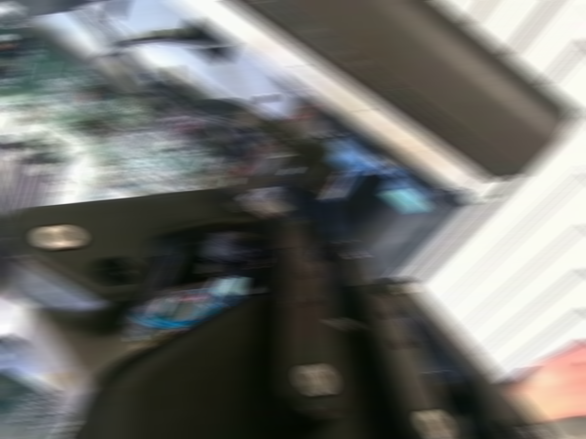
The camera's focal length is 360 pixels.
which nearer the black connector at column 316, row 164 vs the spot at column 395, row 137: the black connector at column 316, row 164
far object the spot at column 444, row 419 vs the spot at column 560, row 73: the spot at column 560, row 73
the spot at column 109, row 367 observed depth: 6.4cm
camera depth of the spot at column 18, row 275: 6.4cm
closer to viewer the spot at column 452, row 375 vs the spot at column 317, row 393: the spot at column 317, row 393
